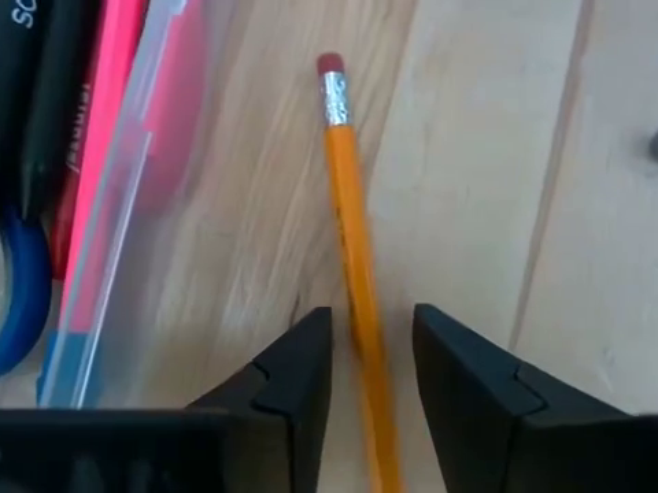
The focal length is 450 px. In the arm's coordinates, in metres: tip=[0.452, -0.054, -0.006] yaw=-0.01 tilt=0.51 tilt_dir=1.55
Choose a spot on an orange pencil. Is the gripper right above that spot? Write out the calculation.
Orange pencil: pixel (352, 234)
Spot straight below the gripper: (376, 328)
Error right in the picture ~ -0.006 m
Error up in the picture ~ 0.023 m
Picture right, in the arm's axes = (cos(yaw), sin(yaw)) = (cos(-0.01), sin(-0.01)) = (1.000, -0.010)
Picture up, in the arm's axes = (-sin(yaw), cos(yaw)) = (0.010, 1.000)
Move = error right * picture right + error up * picture up = -0.006 * (1.000, -0.010) + 0.023 * (0.010, 1.000) = (-0.006, 0.023) m
Target = tip + move = (0.452, -0.054) + (-0.006, 0.023) = (0.446, -0.031) m
Length of the move = sqrt((-0.006)**2 + 0.023**2) = 0.024 m
Lined up (within 0.02 m)? 0.024 >= 0.02, so no
